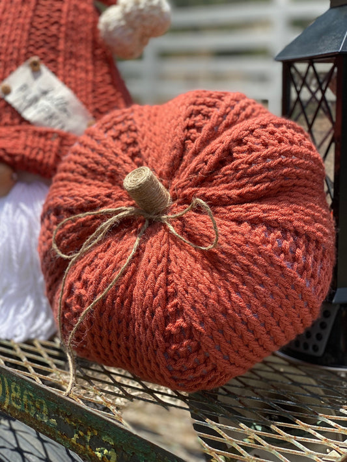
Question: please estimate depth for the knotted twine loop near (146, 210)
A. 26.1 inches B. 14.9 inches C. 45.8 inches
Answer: A

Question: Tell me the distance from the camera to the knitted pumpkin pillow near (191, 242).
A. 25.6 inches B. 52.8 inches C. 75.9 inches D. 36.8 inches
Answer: A

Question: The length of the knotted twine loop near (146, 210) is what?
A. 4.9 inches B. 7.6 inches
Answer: B

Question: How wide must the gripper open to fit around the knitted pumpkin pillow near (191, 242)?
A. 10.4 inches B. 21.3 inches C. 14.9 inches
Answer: A

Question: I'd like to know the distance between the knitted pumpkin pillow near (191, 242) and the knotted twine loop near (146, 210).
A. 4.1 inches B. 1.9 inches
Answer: B

